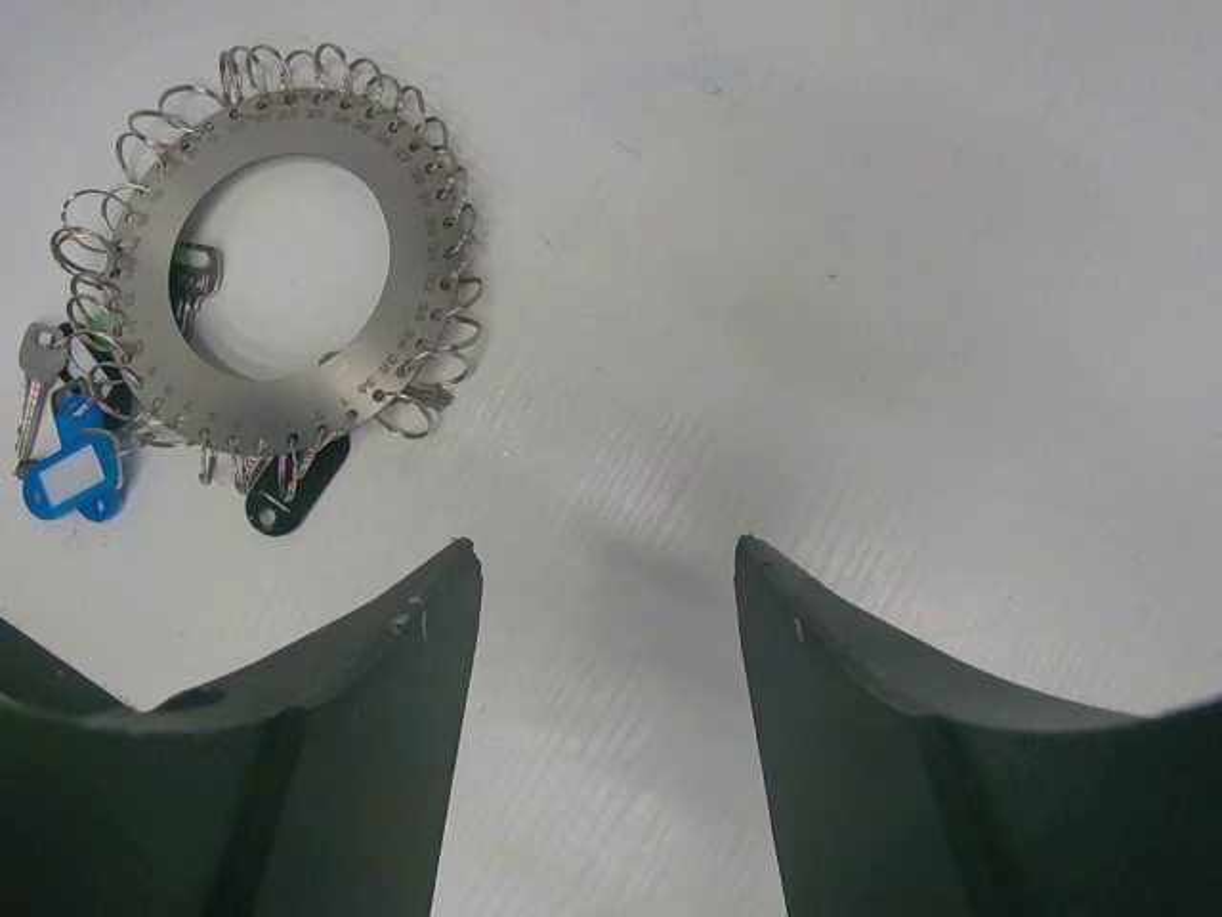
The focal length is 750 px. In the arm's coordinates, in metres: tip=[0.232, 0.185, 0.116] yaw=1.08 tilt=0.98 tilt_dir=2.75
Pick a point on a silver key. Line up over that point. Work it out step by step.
Silver key: pixel (44, 354)
Spot straight below the gripper: (654, 548)
Error right in the image ≈ -0.239 m
Error up in the image ≈ 0.075 m
Image right, in the arm's axes = (cos(yaw), sin(yaw)) = (cos(1.08), sin(1.08)) = (0.471, 0.882)
Image up, in the arm's axes = (-sin(yaw), cos(yaw)) = (-0.882, 0.471)
Move = error right × image right + error up × image up = -0.239 × (0.471, 0.882) + 0.075 × (-0.882, 0.471) = (-0.179, -0.175) m
Goal = tip + move = (0.232, 0.185) + (-0.179, -0.175) = (0.053, 0.010) m
Distance to move = √((-0.179)² + (-0.175)²) = 0.250 m
Lined up already (within 0.02 m)? 0.250 ≥ 0.02, so no
